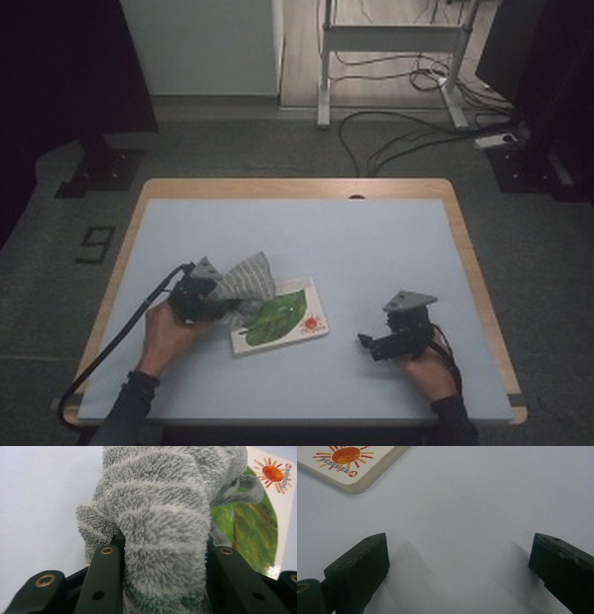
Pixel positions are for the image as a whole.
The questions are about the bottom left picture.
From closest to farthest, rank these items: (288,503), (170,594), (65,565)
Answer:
(170,594) < (65,565) < (288,503)

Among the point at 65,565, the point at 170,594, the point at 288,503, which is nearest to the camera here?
the point at 170,594

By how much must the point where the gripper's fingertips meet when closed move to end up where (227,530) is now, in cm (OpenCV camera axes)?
(5.9, -0.6, 2.0)

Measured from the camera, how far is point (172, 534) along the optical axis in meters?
0.065

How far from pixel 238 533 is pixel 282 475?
0.371 ft

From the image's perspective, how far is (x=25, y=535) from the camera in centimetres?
13.8

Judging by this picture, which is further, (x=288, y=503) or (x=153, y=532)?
(x=288, y=503)

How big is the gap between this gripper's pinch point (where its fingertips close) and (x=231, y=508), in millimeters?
78

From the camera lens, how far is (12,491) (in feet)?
0.508

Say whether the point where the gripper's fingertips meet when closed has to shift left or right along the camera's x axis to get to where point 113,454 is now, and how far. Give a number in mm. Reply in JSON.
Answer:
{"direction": "left", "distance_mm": 30}

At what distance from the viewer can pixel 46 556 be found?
0.131 metres

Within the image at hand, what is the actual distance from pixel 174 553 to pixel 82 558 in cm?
9.7

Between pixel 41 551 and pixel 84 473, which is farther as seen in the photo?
pixel 84 473

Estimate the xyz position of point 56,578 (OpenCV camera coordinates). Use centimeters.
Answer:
(-3.7, 2.0, 6.0)

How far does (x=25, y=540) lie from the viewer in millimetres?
136

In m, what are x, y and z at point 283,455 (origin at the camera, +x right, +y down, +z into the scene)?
(0.172, -0.094, 0.191)

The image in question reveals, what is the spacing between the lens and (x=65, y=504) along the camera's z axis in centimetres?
15.2

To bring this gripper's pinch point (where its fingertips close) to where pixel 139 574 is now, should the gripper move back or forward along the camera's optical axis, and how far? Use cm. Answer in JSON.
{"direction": "back", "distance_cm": 4.5}

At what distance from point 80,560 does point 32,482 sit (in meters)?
0.105

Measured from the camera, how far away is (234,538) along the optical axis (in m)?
0.132

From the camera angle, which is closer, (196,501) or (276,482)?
(196,501)

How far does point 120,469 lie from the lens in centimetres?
7.9

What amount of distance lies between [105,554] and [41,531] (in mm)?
103

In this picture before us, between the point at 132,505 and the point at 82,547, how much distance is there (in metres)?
0.085

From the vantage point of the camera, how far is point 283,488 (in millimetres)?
170

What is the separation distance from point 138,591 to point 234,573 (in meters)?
0.041

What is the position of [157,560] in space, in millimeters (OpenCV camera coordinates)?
(4, 13, 65)
